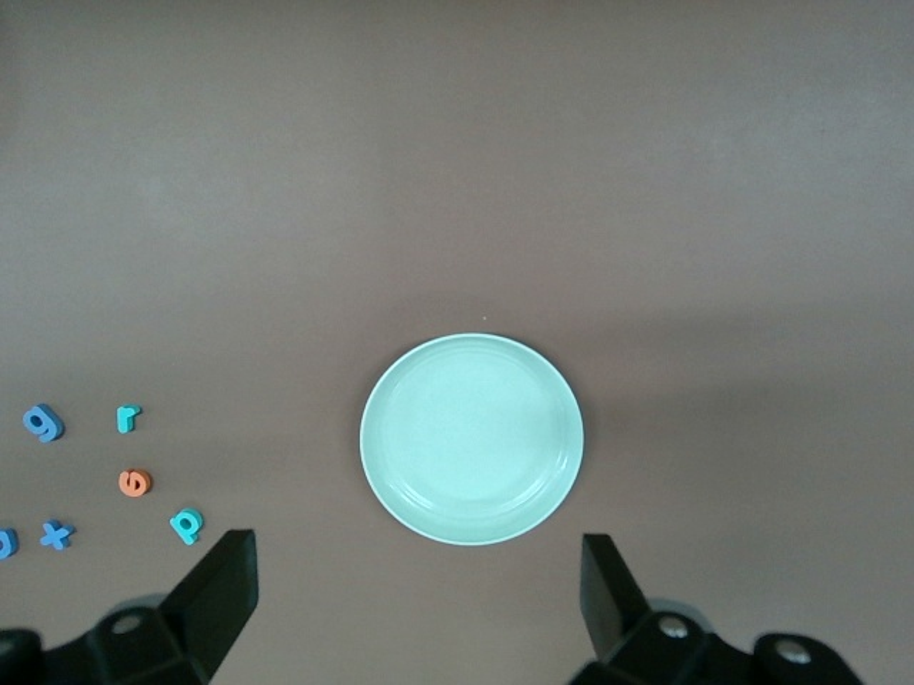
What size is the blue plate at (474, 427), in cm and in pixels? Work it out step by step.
Real size: about 19.7 cm
Edge pixels: (360, 439), (583, 439)
Apparent size = 583 - 360 = 223 px
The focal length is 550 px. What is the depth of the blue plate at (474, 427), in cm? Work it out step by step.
Depth = focal length * real size / apparent size = 550 * 19.7 / 223 = 48.6 cm
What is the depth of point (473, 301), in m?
0.489
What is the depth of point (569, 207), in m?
0.473
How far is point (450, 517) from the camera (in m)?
0.518
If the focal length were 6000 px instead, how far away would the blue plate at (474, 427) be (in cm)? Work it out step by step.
Depth = focal length * real size / apparent size = 6000 * 19.7 / 223 = 530.0 cm
